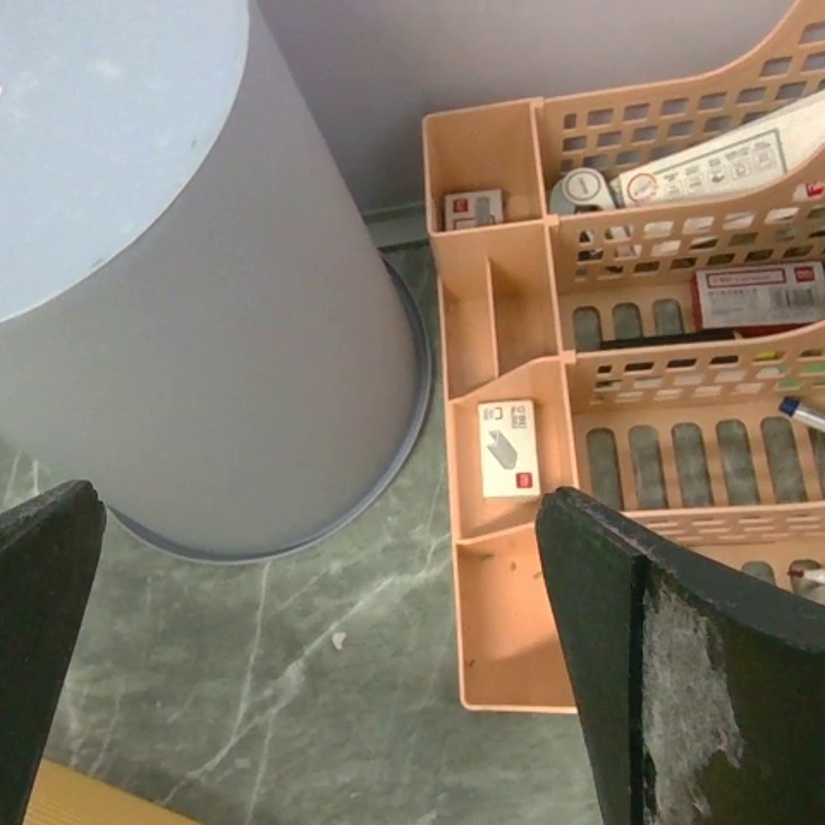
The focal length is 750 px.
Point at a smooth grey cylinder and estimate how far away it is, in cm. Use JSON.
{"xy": [78, 241], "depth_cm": 22.5}
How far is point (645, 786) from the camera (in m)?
0.097
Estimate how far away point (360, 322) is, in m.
0.364
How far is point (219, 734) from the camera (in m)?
0.428
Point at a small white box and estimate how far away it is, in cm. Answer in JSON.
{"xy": [507, 416], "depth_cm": 41.1}
